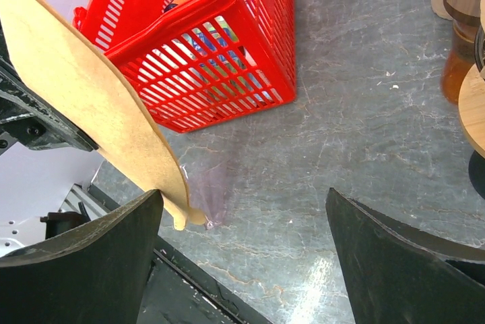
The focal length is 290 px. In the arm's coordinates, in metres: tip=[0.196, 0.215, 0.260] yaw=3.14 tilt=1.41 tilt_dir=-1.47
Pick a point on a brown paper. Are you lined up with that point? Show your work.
Brown paper: at (65, 70)
Spot straight below the gripper: (357, 263)
Error right in the image ≈ -0.021 m
Error up in the image ≈ 0.025 m
Image right, in the arm's axes = (cos(yaw), sin(yaw)) = (cos(3.14), sin(3.14)) = (-1.000, 0.002)
Image up, in the arm's axes = (-sin(yaw), cos(yaw)) = (-0.002, -1.000)
Move = error right * image right + error up * image up = -0.021 * (-1.000, 0.002) + 0.025 * (-0.002, -1.000) = (0.021, -0.025) m
New position = tip + move = (0.196, 0.215) + (0.021, -0.025) = (0.217, 0.190) m
Distance to move = sqrt(0.021^2 + (-0.025)^2) = 0.033 m
Lined up (within 0.02 m)? 0.033 >= 0.02, so no
